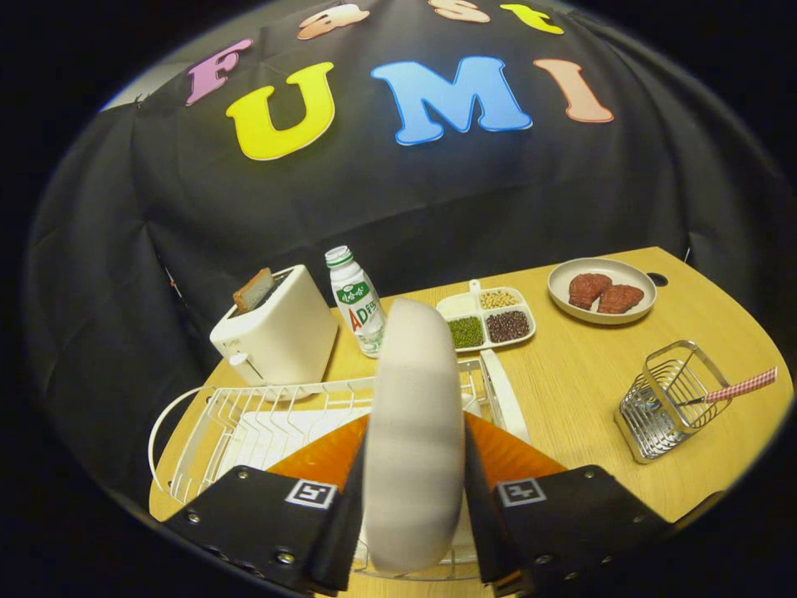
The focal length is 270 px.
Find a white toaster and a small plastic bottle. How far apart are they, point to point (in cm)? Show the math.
White toaster: at (276, 339), depth ≈ 31.1 cm
Small plastic bottle: at (349, 281), depth ≈ 34.7 cm
Difference in the image plane ≈ 12.6 cm
Depth difference = 34.7 − 31.1 = 3.6 cm
Total distance = √(difference in the image plane² + depth difference²) = √(12.6² + 3.6²) = 13.1 cm
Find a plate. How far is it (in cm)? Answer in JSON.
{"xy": [626, 275], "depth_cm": 39.6}
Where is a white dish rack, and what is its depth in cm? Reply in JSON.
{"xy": [265, 424], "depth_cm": 30.9}
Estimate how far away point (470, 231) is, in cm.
62.5
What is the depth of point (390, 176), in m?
0.549
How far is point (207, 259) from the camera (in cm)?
60.6
